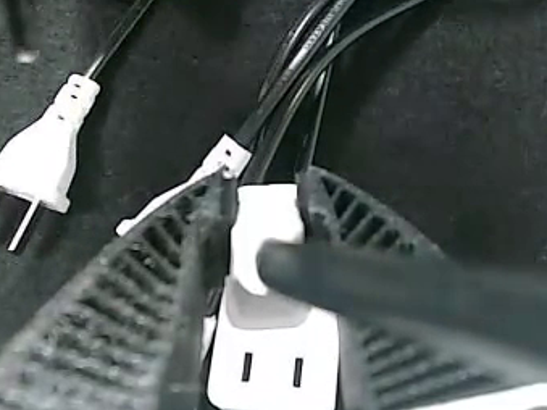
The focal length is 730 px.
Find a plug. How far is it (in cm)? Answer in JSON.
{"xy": [34, 165], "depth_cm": 19.7}
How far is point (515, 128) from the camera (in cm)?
20.9
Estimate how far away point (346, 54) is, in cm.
22.0
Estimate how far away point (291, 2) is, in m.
0.228
